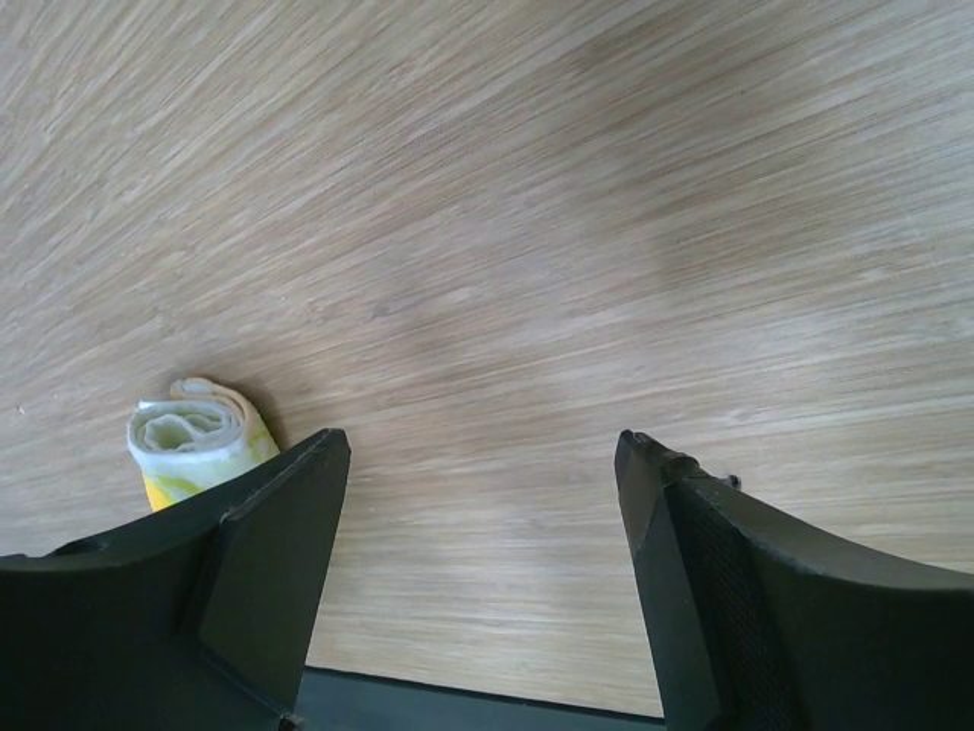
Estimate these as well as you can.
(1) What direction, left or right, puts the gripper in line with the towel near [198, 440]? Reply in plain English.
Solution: It's left for the towel near [198, 440].
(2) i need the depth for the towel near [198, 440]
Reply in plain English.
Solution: The depth is 27.0 cm.
